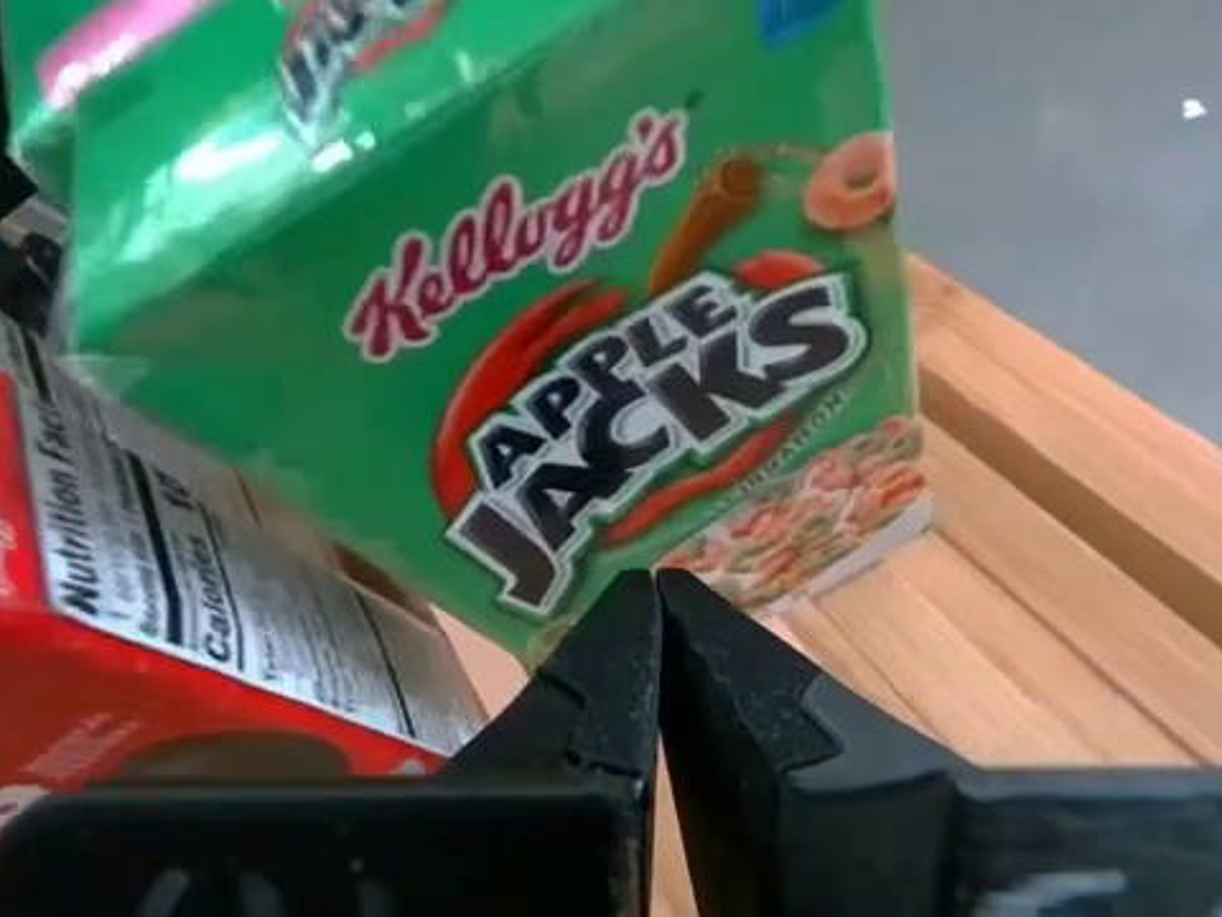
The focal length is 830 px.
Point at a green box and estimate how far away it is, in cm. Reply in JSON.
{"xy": [484, 258], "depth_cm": 7.5}
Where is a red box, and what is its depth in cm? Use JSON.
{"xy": [34, 635], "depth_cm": 7.3}
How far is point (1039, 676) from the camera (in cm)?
13.7
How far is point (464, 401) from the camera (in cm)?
8.7
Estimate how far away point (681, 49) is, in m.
0.067
